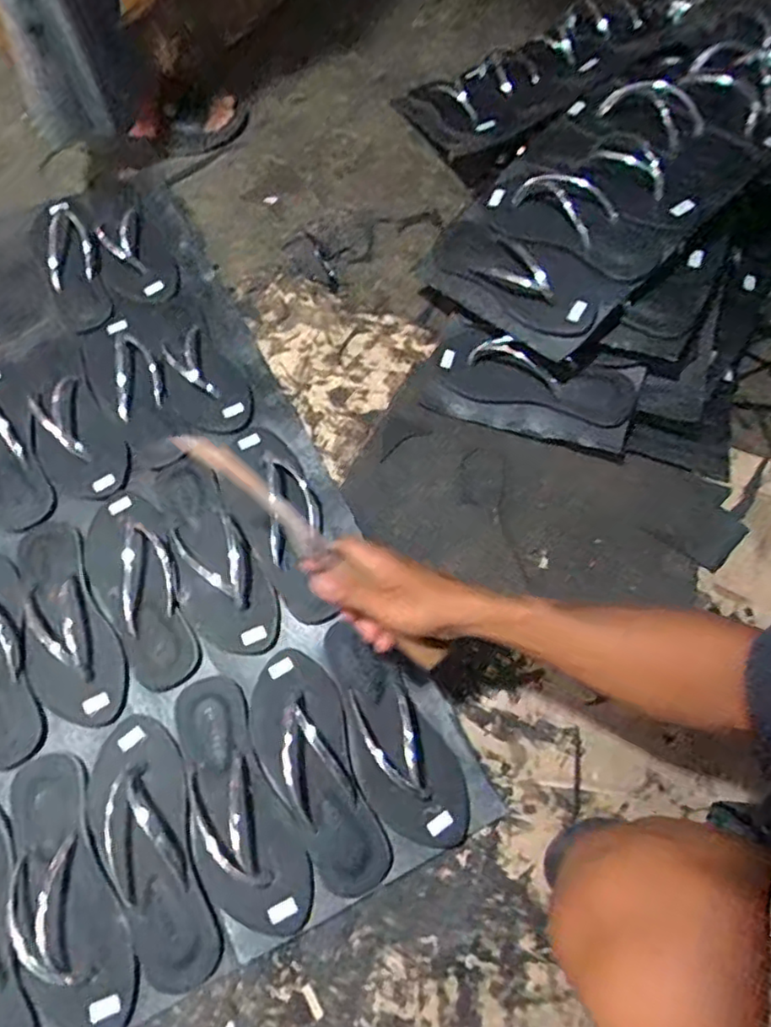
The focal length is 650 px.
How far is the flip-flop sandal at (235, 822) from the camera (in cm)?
63.2
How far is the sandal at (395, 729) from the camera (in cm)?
67.2
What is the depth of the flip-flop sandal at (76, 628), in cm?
69.6
